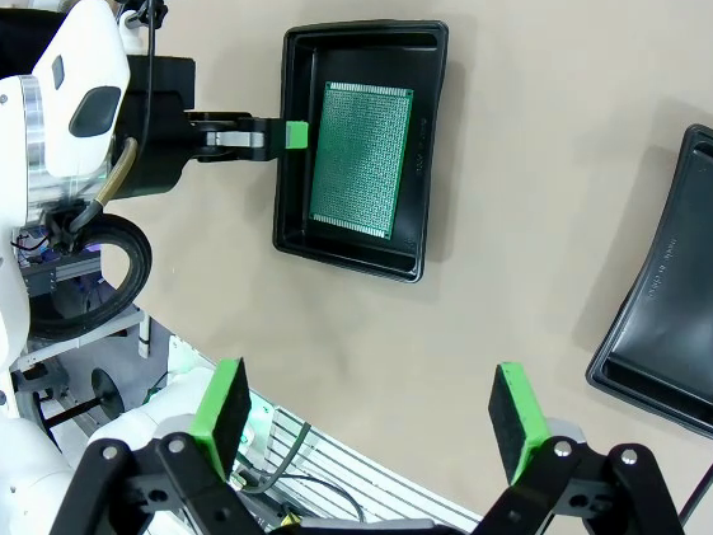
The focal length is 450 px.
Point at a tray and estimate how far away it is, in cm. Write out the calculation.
Location: (376, 54)
Endpoints: (342, 265), (368, 21)
Size in pixels = sqrt((368 - 342)^2 + (265 - 21)^2) = 245 px
True size: about 19.2 cm
Depth = focal length * true size / size in pixels = 450 * 19.2 / 245 = 35.3 cm
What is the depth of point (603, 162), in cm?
28.4
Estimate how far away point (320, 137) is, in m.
0.38
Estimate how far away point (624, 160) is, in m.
0.28
